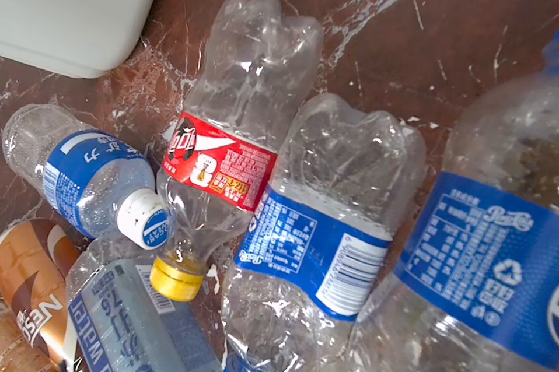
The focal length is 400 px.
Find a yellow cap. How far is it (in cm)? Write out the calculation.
Position in the image: (181, 285)
Endpoints: (150, 273), (198, 291)
Span in pixels = sqrt((198 - 150)^2 + (291 - 273)^2) = 51 px
Actual span ≈ 2.8 cm
Distance from the camera = focal length * actual span / span in pixels = 400 * 2.8 / 51 = 22.0 cm
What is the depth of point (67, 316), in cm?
25.8
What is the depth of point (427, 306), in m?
0.13
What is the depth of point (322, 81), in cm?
22.9
